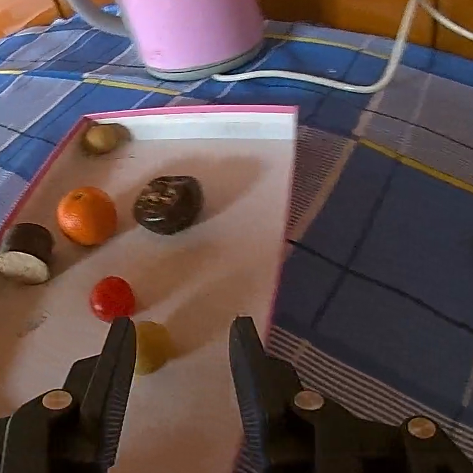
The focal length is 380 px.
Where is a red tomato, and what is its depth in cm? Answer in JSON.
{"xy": [113, 296], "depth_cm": 19.7}
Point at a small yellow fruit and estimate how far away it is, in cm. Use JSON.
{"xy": [156, 345], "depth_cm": 18.4}
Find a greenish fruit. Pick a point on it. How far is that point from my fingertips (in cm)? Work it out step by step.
Where the fingertips would meet: at (185, 330), depth ≈ 12.9 cm
Greenish fruit: at (103, 138), depth ≈ 31.0 cm
Forward = object depth − fingertip depth = 31.0 − 12.9 = 18.1 cm
Right of the fingertips ≈ -6.6 cm
Down from the fingertips ≈ -10.9 cm
Straight-line distance = √(forward² + right² + down²) = √(18.1² + (-6.6)² + (-10.9)²) = 22.1 cm
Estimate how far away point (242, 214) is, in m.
0.239
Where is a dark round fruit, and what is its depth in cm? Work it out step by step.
Position in the image: (169, 195)
Opposite edges: (134, 205), (202, 205)
Size in the image = 202 − 134 = 68 px
Physical size ≈ 4.3 cm
Distance from the camera = focal length × physical size ÷ size in the image = 380 × 4.3 ÷ 68 = 24.0 cm
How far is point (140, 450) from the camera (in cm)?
15.8
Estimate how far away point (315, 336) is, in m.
0.181
